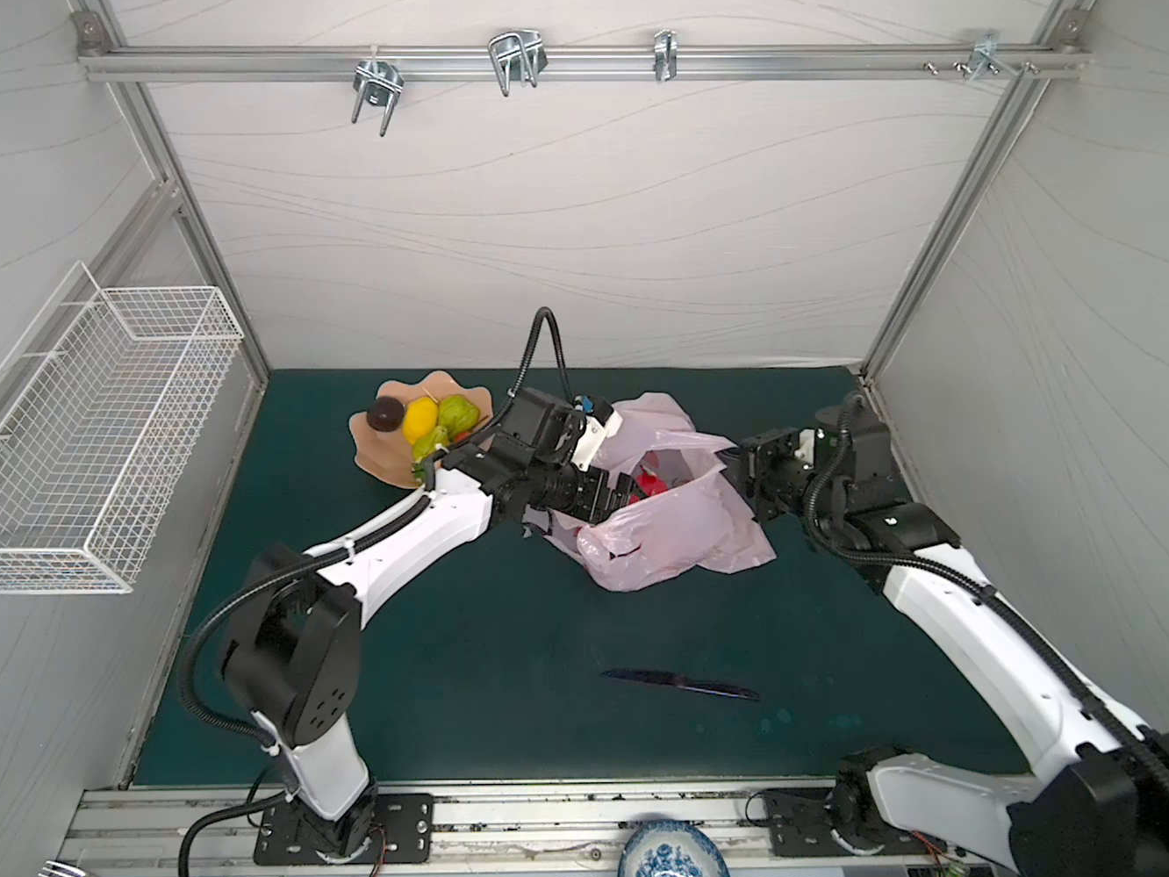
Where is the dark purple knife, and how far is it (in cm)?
(646, 676), 87.2 cm
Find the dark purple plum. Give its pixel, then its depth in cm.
(383, 414), 107.8 cm
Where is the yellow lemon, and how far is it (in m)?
(420, 413), 1.106 m
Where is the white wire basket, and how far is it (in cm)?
(132, 378), 78.6 cm
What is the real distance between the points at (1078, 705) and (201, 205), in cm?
119.2
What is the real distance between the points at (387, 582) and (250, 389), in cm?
88.1
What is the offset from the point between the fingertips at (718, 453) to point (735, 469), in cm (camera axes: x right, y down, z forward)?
-0.1, 1.6, -7.4
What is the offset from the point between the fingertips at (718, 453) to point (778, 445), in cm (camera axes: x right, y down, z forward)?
4.1, -1.2, -9.6
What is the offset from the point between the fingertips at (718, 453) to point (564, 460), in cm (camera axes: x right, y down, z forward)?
-19.8, 0.5, -8.4
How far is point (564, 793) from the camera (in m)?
0.787
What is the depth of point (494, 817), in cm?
76.6
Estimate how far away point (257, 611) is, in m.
0.476
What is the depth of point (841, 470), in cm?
61.0
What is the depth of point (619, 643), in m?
0.904
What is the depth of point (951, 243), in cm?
103.8
